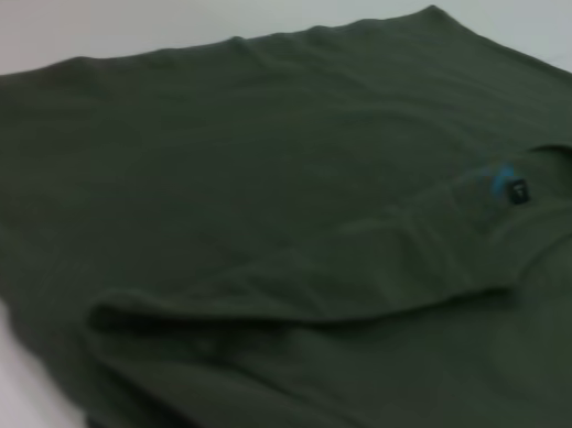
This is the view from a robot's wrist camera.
- Point to the shirt. If something is missing from the image, reply "N/A".
- (281, 185)
